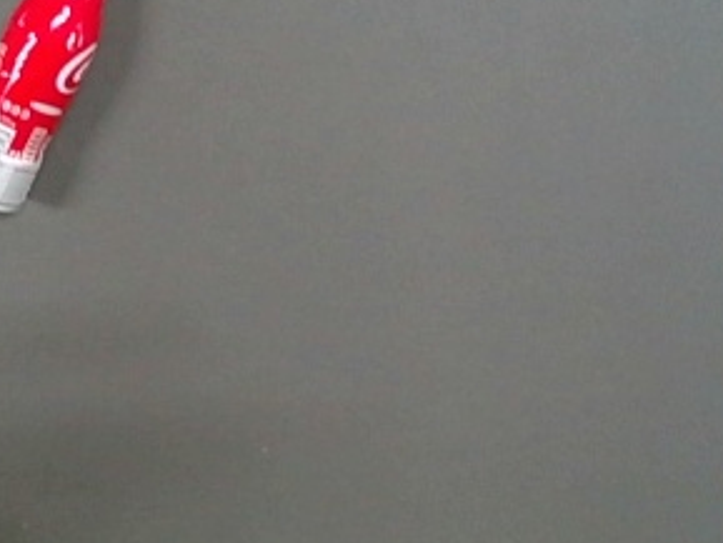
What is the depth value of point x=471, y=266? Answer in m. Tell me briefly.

Its depth is about 0.646 metres.

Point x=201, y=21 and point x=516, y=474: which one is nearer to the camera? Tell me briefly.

It looks like point x=201, y=21 is nearer.

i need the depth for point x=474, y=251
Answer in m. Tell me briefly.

I'd say 0.643 metres.

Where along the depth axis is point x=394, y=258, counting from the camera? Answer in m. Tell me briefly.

Its depth is about 0.639 metres.

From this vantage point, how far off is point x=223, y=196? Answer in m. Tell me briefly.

Point x=223, y=196 sits about 0.616 metres away.

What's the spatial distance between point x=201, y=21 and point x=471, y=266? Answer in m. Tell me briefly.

My estimate is 0.235 metres.

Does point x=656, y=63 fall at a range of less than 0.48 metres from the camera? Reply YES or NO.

NO

